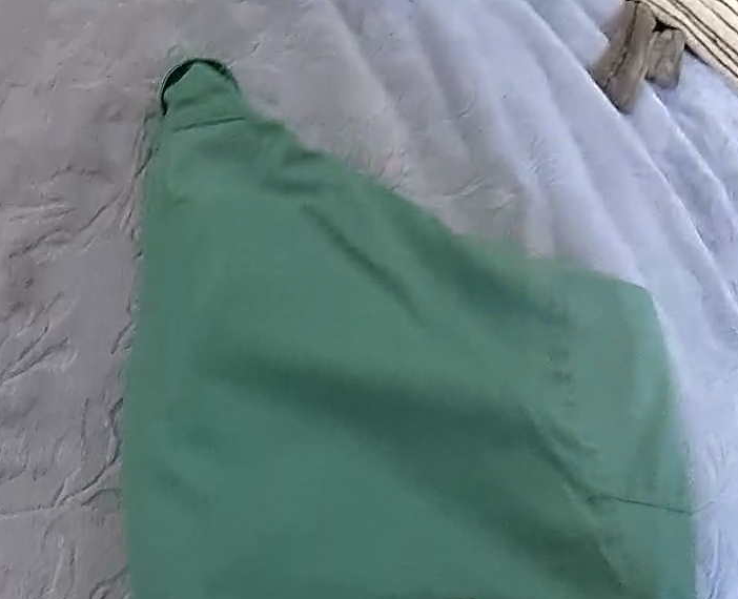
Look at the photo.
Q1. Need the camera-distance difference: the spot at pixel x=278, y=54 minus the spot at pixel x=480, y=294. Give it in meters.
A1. ~0.078 metres

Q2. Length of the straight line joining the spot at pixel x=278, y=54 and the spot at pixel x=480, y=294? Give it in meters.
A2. ~0.190 metres

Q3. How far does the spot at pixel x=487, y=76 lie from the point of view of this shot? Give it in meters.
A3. ~0.412 metres

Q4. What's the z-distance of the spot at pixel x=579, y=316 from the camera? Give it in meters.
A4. ~0.304 metres

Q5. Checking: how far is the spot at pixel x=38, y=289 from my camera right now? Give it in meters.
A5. ~0.259 metres

